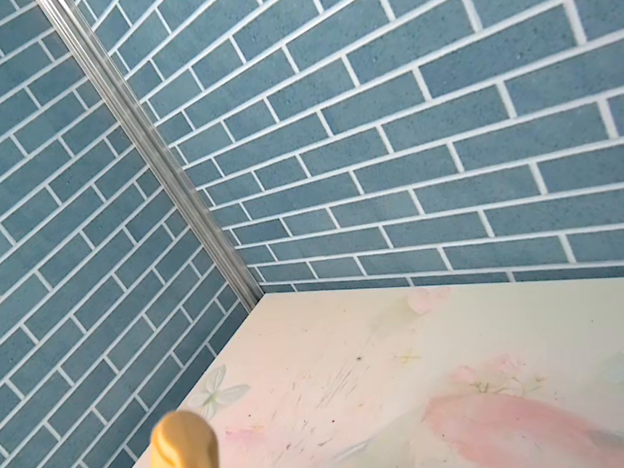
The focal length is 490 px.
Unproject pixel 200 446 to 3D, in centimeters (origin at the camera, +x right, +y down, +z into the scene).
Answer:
(-1.9, 3.5, 8.1)

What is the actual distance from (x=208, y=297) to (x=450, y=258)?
1.337 ft

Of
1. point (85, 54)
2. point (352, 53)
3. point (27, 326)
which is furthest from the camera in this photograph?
point (85, 54)

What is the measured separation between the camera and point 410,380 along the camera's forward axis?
22.29 inches

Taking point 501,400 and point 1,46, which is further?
point 1,46

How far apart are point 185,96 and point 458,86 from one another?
0.369 metres

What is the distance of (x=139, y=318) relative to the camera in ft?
2.480

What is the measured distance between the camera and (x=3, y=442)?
575 mm

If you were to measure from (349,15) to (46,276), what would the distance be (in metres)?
0.505

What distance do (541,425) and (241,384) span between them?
1.232 feet

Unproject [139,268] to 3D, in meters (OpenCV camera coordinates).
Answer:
(-0.284, 0.053, 0.767)

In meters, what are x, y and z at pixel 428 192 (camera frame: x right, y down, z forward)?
(0.121, -0.041, 0.615)

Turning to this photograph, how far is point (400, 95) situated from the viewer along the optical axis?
0.559 metres

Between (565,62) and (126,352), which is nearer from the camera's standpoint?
(565,62)

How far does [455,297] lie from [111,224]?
495 millimetres

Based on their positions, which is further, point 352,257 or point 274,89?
point 352,257

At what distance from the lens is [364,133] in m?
0.606

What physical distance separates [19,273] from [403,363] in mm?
517

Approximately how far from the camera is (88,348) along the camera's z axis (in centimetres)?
68.4

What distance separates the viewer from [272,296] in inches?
33.99

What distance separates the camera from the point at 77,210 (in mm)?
697

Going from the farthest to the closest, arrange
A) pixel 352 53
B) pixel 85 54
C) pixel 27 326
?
pixel 85 54 → pixel 27 326 → pixel 352 53

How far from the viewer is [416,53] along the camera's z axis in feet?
1.722
